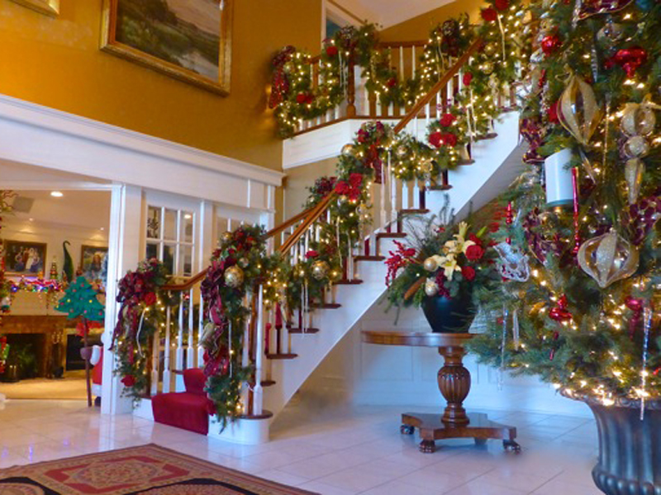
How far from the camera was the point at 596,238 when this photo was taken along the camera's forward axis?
1.68m

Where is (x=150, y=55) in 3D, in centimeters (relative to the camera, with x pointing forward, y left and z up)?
(553, 182, 195)

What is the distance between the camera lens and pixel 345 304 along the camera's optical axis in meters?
4.16

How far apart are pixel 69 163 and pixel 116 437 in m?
2.38

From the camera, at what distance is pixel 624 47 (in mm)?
1792

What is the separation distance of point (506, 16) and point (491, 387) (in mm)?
3454

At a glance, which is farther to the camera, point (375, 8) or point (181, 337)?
point (375, 8)

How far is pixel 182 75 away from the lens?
5781mm

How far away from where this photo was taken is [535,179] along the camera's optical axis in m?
2.09

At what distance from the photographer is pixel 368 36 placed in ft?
20.4

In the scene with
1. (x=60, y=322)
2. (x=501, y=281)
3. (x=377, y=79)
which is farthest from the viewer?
(x=60, y=322)

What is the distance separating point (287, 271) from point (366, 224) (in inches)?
36.7

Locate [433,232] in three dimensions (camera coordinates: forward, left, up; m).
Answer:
(4.24, -0.80, 0.12)

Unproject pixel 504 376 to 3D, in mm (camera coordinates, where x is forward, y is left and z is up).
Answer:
(5180, -1651, -1227)

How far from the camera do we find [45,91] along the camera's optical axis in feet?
15.3

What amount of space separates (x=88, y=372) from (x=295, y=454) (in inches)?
110

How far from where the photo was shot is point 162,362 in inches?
209

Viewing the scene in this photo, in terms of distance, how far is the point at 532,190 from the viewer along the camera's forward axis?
6.82ft

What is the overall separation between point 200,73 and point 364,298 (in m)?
3.41

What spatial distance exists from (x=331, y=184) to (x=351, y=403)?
2.29 m

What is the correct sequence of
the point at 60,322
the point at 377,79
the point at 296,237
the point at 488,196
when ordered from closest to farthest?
1. the point at 296,237
2. the point at 488,196
3. the point at 377,79
4. the point at 60,322

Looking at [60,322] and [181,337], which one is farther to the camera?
[60,322]

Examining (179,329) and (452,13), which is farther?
(452,13)
